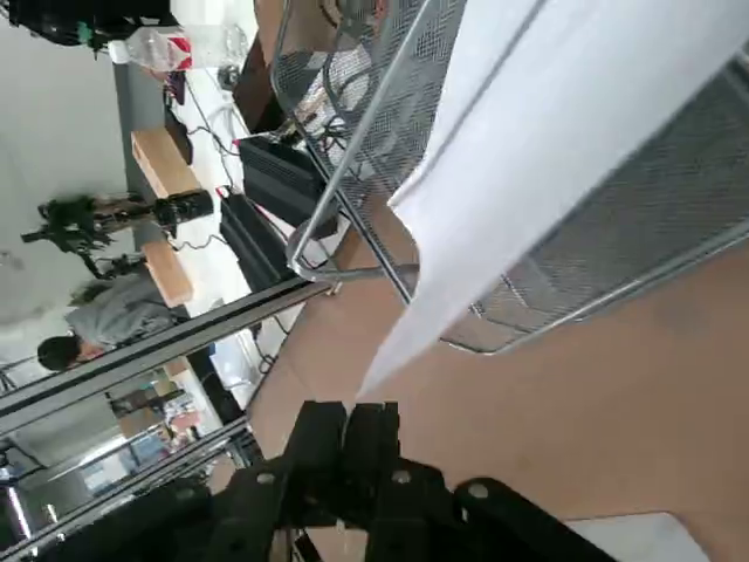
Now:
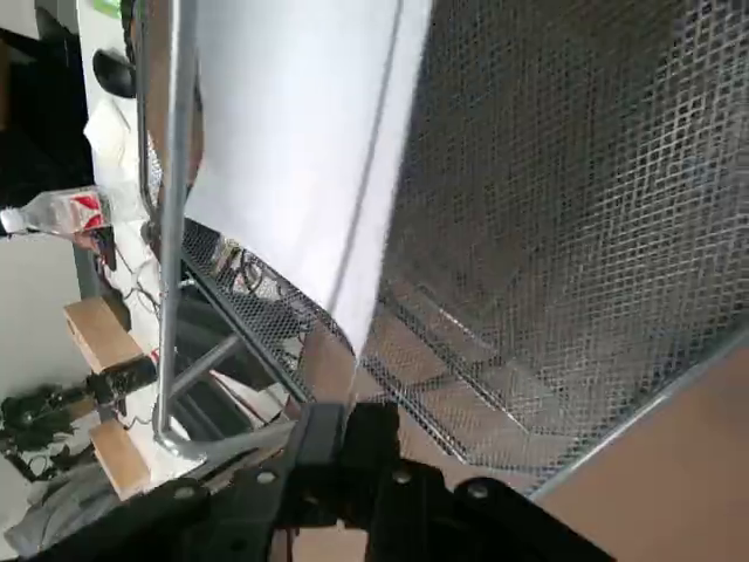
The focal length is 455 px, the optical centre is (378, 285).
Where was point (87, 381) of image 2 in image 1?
[155, 204]
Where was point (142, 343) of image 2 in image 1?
[202, 178]
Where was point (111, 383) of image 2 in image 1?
[175, 209]
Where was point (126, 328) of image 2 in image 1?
[188, 162]
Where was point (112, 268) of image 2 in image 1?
[180, 102]
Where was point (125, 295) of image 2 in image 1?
[190, 131]
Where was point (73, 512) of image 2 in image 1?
[120, 312]
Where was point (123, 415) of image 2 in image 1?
[173, 237]
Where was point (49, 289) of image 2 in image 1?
[90, 101]
